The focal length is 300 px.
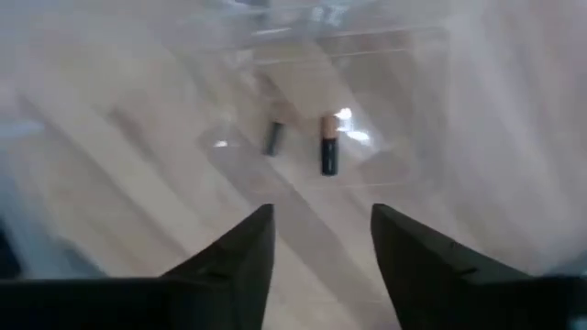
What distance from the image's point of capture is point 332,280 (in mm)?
313

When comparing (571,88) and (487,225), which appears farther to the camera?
(487,225)

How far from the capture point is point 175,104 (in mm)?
250

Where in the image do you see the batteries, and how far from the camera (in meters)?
(327, 157), 0.259 meters

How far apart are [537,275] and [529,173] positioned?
0.393ft

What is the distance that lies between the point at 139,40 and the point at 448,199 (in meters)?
0.30

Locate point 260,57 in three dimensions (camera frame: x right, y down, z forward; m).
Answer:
(-0.031, -0.086, 0.234)

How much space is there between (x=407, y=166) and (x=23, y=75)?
337 mm

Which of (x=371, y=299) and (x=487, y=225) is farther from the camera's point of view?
(x=371, y=299)

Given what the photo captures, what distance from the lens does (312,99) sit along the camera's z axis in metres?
0.24

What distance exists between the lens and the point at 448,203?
0.902 feet

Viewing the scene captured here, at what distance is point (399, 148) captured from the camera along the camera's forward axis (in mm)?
257

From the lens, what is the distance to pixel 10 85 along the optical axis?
251 millimetres

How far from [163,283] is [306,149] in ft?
0.75

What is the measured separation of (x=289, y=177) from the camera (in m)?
0.27

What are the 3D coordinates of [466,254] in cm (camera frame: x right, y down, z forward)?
(3.9, 2.0, 6.8)

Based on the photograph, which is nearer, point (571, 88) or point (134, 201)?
point (571, 88)

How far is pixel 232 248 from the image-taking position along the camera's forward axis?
6.9 cm
